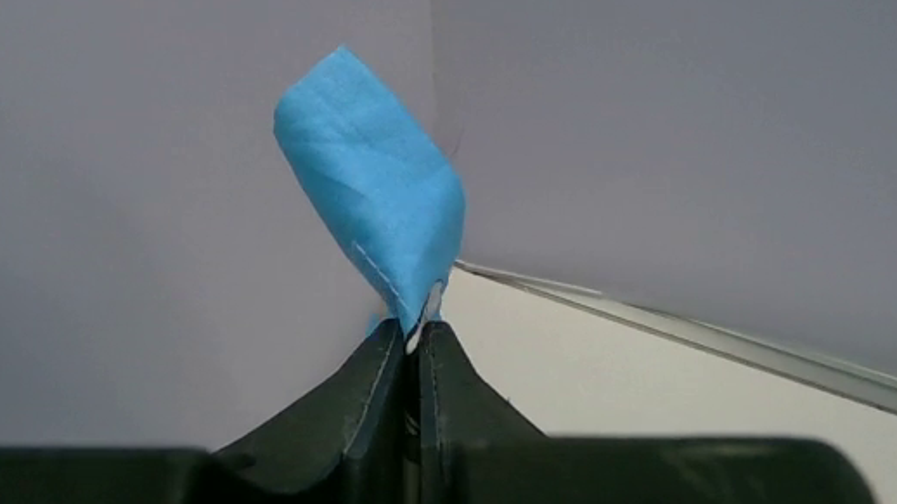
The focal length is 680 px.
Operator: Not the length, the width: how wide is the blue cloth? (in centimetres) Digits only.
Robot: 2.8
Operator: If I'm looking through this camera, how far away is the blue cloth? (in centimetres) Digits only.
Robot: 13.4
